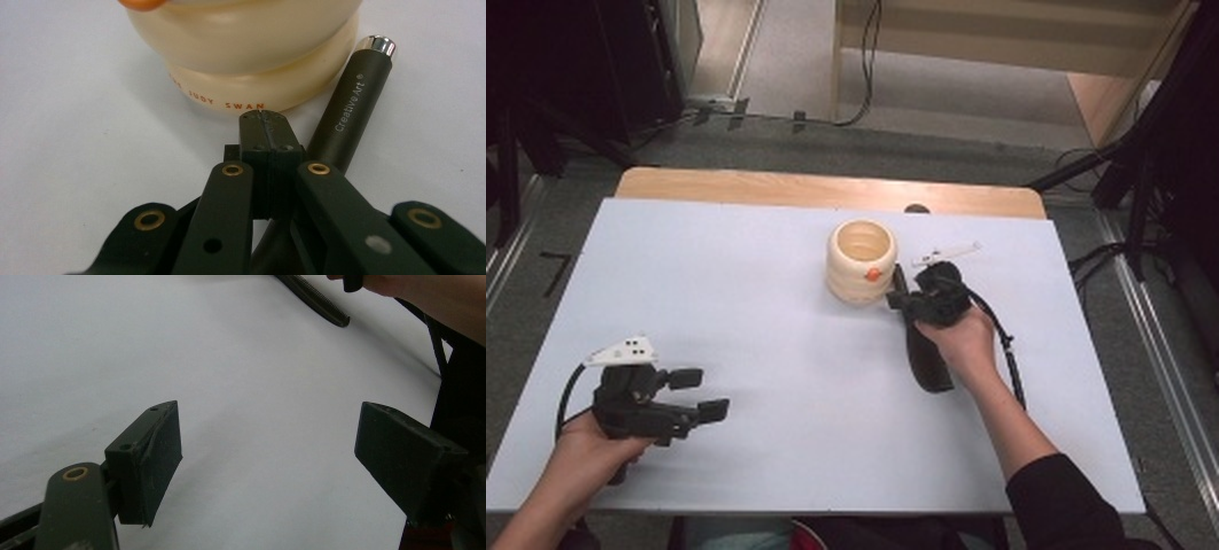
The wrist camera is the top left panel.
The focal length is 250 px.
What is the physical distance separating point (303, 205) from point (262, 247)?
24 millimetres

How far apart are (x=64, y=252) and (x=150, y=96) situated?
93 mm

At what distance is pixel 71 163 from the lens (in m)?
0.143

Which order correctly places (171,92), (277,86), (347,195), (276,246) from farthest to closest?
(171,92)
(277,86)
(276,246)
(347,195)

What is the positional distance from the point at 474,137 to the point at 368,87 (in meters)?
0.051

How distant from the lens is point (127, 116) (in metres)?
0.150

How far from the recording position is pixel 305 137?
12.4 cm

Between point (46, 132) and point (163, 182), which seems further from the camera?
point (46, 132)

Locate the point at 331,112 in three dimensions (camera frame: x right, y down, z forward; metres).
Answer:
(0.039, -0.011, 0.110)

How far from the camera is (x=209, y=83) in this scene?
0.110 metres

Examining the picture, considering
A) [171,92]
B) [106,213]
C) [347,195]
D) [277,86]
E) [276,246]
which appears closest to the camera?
[347,195]

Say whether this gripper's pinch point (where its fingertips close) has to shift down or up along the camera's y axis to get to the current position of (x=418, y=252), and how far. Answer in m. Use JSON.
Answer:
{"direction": "down", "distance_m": 0.018}

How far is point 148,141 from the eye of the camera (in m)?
0.140

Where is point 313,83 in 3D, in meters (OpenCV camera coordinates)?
(0.032, -0.024, 0.112)

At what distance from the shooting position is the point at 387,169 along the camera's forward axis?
11.1cm

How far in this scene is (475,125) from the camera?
11.1 cm

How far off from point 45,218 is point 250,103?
0.411 ft

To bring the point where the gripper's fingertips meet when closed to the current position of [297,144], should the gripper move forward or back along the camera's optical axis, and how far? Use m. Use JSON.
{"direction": "back", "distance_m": 0.031}

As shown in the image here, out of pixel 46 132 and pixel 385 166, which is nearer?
pixel 385 166

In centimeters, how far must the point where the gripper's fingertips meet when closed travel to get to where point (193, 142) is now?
4.2

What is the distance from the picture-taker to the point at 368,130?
0.393ft

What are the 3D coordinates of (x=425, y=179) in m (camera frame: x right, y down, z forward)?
(0.079, 0.018, 0.106)

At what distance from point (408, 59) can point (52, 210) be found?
207mm

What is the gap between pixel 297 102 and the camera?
0.119 meters

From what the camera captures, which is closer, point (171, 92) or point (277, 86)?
point (277, 86)

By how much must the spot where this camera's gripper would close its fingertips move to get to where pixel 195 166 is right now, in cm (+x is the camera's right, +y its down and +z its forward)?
(-3.3, 0.9, 1.6)

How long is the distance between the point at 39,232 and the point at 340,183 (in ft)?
0.495
